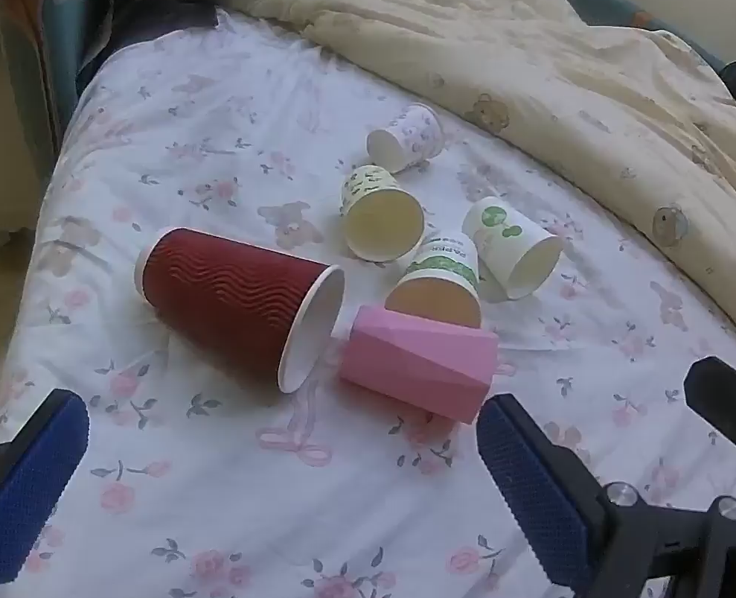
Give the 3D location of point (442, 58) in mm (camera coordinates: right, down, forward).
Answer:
(122, -346, 603)

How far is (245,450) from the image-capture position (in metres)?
0.261

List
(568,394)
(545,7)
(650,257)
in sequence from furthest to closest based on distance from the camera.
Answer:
(545,7) → (650,257) → (568,394)

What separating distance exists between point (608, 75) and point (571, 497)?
2.886 feet

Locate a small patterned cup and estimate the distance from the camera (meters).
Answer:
(405, 138), 0.470 meters

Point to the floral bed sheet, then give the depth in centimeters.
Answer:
(248, 561), 21.4 centimeters

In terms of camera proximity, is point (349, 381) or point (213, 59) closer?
point (349, 381)

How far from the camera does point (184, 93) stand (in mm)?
500

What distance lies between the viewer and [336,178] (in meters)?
0.469

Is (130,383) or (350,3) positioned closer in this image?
(130,383)

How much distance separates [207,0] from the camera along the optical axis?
837 millimetres

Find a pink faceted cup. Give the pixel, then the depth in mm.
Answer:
(416, 364), 287 mm

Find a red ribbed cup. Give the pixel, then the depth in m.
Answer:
[237,304], 0.261 m

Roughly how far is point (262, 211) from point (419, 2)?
63.9cm

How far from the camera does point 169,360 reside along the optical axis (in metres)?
0.287

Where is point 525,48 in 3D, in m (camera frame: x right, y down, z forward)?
(0.334, -0.478, 0.773)

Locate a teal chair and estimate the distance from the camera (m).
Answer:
(48,10), 0.332 m

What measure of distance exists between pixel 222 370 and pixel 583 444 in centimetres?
28.1

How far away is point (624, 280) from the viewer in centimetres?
45.4

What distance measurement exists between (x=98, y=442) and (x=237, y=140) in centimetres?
35.5

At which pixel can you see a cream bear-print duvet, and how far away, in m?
(576, 55), 0.786 m

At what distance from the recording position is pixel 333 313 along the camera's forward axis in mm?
315

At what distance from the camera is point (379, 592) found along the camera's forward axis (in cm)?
22.4
